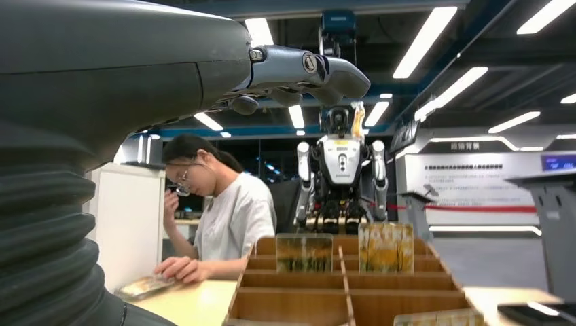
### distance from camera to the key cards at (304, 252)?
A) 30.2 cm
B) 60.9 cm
A

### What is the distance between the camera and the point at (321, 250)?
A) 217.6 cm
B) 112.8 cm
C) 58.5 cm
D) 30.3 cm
D

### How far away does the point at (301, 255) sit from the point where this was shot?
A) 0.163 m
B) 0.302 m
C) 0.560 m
B

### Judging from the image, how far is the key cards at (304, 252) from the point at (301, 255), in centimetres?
0.3 cm

